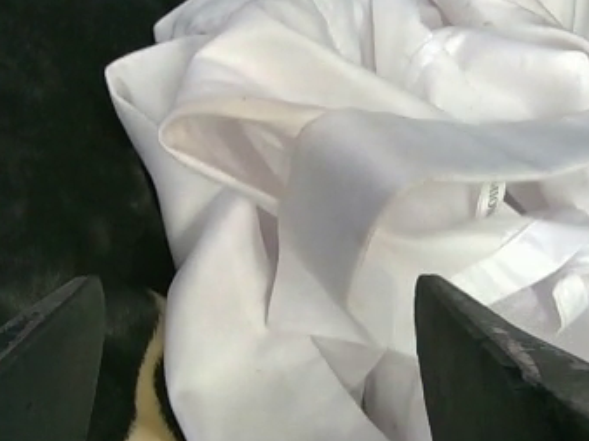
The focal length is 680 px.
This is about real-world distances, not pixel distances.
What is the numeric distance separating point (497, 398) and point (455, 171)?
0.120 meters

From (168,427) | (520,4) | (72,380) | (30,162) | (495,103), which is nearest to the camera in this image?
(72,380)

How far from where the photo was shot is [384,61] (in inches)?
11.31

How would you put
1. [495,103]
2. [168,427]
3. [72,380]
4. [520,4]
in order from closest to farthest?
[72,380] → [168,427] → [495,103] → [520,4]

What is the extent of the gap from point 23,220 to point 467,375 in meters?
0.180

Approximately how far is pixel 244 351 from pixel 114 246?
70 mm

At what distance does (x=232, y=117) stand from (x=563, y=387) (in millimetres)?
162

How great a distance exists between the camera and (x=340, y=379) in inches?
11.77

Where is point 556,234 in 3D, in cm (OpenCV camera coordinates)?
(10.6, 0.5, 27.9)

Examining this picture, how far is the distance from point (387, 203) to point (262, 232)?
0.269 ft

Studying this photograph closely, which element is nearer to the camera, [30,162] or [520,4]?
[30,162]

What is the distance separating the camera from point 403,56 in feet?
0.940

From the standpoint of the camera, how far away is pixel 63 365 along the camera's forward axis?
11.5 cm

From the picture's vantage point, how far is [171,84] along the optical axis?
26.5 cm

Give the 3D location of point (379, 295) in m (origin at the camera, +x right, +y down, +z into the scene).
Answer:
(0.033, 0.029, 0.271)

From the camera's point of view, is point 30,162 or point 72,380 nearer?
point 72,380

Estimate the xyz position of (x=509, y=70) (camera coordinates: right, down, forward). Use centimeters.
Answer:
(9.5, -6.6, 30.2)

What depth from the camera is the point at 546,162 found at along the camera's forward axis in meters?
0.234

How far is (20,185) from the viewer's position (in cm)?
23.9

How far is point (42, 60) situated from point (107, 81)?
0.089 feet

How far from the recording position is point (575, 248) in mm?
280

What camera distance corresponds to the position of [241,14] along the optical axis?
24.4 cm

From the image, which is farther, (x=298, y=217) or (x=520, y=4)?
(x=520, y=4)
